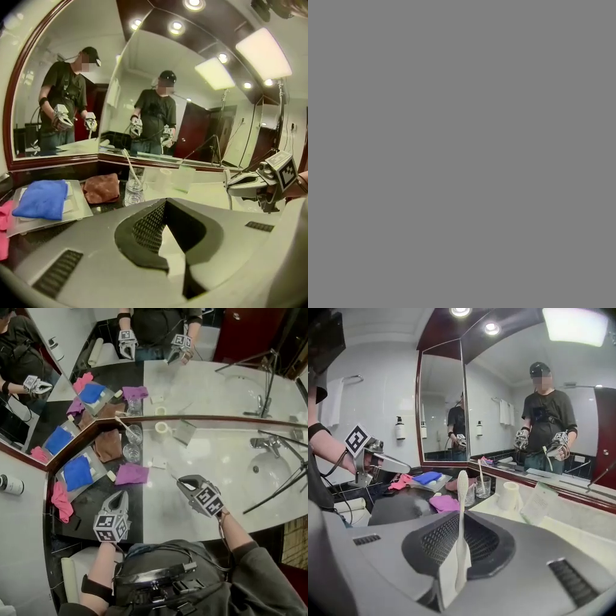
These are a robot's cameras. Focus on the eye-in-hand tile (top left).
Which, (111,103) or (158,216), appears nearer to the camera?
(158,216)

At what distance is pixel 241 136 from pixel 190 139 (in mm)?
1085

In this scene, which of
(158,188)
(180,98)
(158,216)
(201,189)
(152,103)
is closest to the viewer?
(158,216)

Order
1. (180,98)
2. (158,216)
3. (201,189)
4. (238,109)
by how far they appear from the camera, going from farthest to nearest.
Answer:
(180,98) > (238,109) > (201,189) > (158,216)

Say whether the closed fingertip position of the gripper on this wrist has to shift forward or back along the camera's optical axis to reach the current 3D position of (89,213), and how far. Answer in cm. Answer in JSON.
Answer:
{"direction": "forward", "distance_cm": 10.1}

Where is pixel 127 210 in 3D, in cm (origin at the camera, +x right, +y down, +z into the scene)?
(-2.6, 5.4, 7.8)

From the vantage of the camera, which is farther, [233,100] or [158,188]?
[233,100]

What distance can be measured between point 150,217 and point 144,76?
2.16m

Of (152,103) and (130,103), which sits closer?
(152,103)

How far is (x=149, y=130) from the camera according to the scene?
1058mm

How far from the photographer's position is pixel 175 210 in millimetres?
83

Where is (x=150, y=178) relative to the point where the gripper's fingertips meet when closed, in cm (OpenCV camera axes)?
(-4.1, 8.6, 38.6)

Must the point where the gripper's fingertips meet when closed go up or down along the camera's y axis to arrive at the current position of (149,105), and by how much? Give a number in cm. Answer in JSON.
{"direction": "up", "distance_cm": 61.7}

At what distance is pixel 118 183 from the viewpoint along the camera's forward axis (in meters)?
0.38

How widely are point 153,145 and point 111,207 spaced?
0.90m

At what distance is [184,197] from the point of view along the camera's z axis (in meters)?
0.43

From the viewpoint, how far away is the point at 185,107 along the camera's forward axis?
6.043 feet

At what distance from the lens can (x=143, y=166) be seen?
0.46 meters

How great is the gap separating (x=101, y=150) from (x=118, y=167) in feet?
0.38

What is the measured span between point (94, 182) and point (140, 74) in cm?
204.6

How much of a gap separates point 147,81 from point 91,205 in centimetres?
209.0

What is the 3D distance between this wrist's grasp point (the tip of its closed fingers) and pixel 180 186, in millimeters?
407

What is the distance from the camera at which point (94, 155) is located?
1.275 feet

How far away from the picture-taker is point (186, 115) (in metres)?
1.88

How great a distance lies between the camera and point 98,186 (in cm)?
33.4

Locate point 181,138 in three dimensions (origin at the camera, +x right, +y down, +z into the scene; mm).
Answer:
(618, -352, 1982)

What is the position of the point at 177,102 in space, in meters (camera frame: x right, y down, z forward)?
(0.510, -1.159, 1.819)
